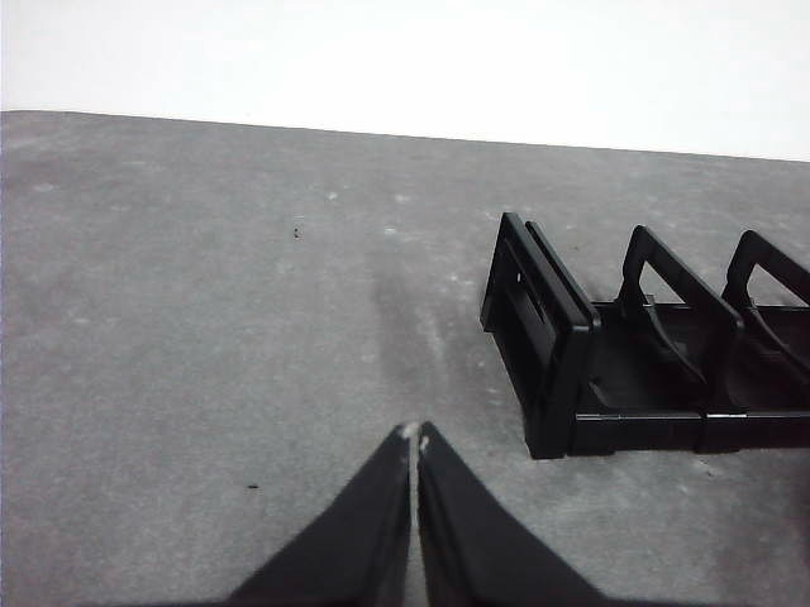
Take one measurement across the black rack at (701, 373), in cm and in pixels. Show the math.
Real span ≈ 12.8 cm
Opposite edges: (645, 228), (645, 448)
Span in the image = 448 - 228 = 220 px
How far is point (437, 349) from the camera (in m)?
0.350
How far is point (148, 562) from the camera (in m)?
0.219
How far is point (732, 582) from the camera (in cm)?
23.6
